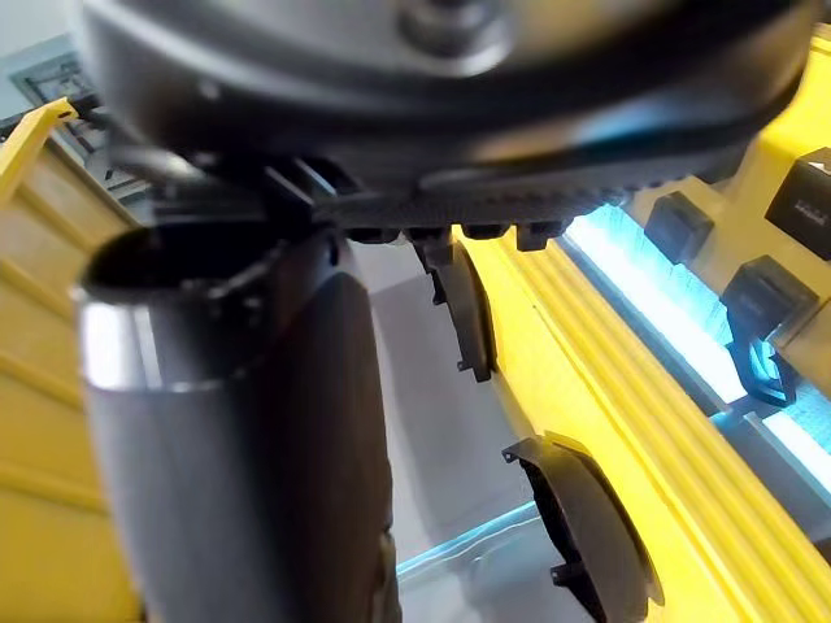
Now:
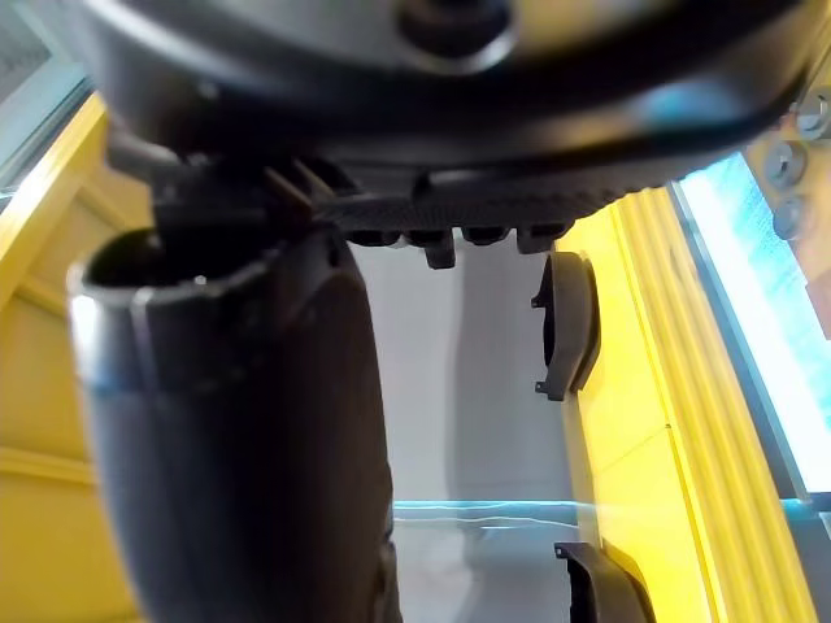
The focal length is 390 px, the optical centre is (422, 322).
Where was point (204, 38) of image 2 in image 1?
on the gripper
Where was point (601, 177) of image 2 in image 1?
on the gripper
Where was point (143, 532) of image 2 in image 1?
on the gripper
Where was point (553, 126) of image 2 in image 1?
on the gripper
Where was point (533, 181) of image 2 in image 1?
on the gripper
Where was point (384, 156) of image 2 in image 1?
on the gripper
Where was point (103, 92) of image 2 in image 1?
on the gripper
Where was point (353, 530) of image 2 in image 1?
on the gripper
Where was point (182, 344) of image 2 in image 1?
on the gripper
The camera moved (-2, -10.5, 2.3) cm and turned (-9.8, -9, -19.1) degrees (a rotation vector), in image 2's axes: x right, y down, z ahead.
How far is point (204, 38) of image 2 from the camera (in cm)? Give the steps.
In image 1: it moves with the camera, so can't triangulate
Estimated depth ~ 4.5 cm
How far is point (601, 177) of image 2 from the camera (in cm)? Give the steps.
In image 1: it moves with the camera, so can't triangulate
Estimated depth ~ 6.1 cm
